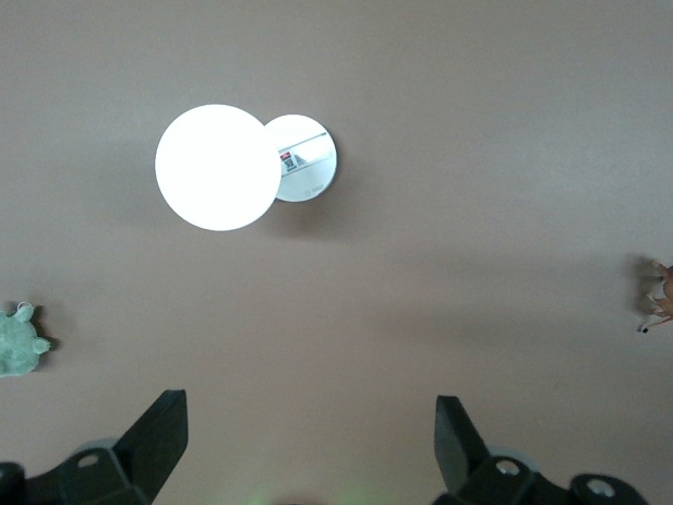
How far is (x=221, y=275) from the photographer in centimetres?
64.4

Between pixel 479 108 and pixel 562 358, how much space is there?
1.314ft

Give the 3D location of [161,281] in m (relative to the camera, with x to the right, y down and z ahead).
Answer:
(-0.268, 0.045, 0.648)

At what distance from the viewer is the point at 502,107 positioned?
0.598 metres

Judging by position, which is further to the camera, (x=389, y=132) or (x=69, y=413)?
(x=69, y=413)

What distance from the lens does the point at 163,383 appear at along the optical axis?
0.672m

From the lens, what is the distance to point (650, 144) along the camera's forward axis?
0.600 metres

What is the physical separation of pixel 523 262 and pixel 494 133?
0.194m

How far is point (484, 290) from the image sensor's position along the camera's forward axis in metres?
0.636

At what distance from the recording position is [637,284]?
2.063ft

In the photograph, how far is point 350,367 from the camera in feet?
2.163

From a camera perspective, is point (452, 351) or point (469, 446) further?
point (452, 351)

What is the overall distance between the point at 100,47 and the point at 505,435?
2.772ft

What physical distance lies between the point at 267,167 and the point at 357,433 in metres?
0.471

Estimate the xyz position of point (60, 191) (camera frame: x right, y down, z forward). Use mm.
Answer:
(-413, -91, 631)

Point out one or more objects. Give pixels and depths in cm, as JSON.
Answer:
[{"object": "white round-headed desk lamp", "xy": [217, 168], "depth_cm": 40.0}, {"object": "green plush toy", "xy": [10, 343], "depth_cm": 62.7}]

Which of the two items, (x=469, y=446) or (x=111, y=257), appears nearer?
(x=469, y=446)

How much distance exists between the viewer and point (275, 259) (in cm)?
63.8
